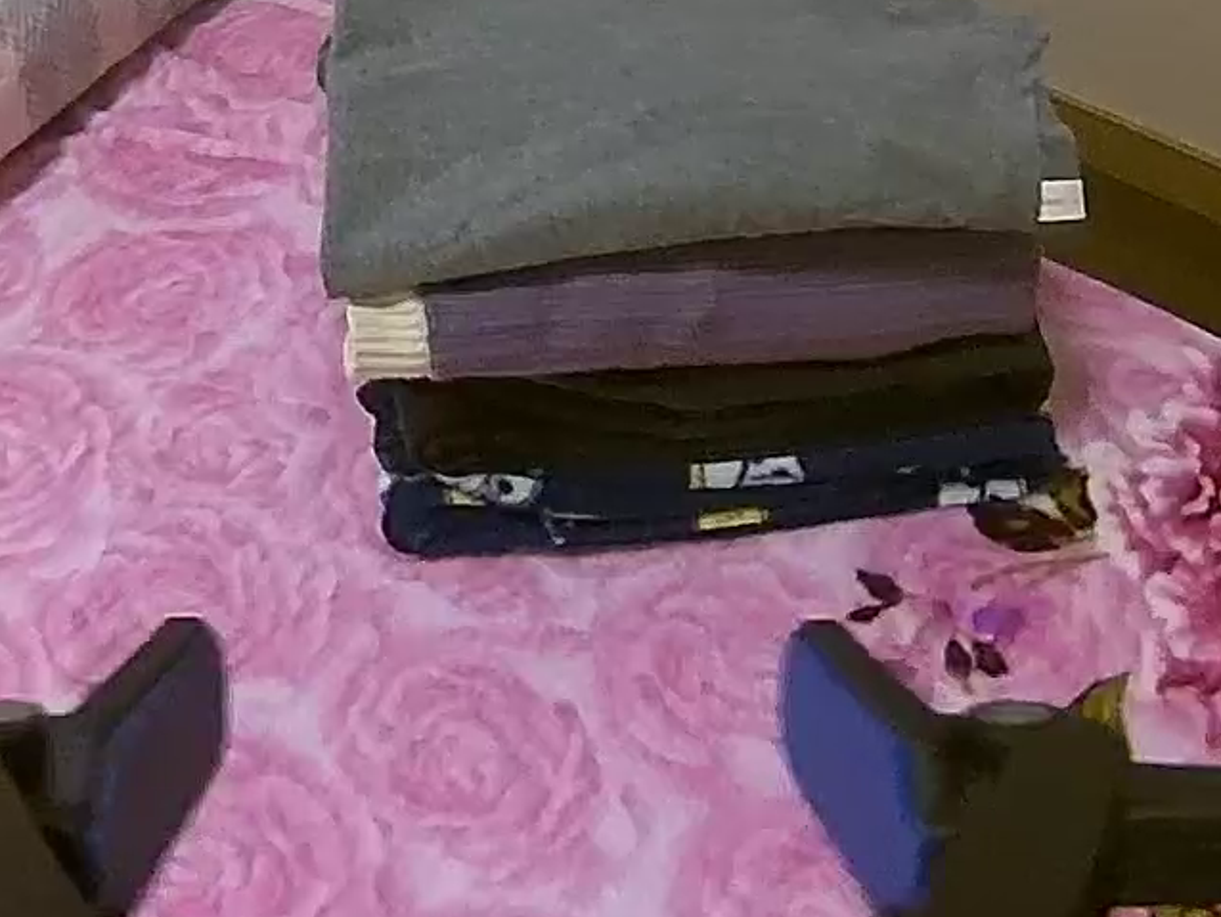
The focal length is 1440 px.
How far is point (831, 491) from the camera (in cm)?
64.5
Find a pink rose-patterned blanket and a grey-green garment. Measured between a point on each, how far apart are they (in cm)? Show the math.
Pink rose-patterned blanket: pixel (506, 795), depth ≈ 57.3 cm
Grey-green garment: pixel (686, 67), depth ≈ 60.3 cm
Gap across the image ≈ 31.3 cm
Depth gap = 60.3 - 57.3 = 3.0 cm
Distance = √(gap across the image² + depth gap²) = √(31.3² + 3.0²) = 31.4 cm
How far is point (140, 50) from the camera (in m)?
0.93
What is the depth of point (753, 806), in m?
0.56
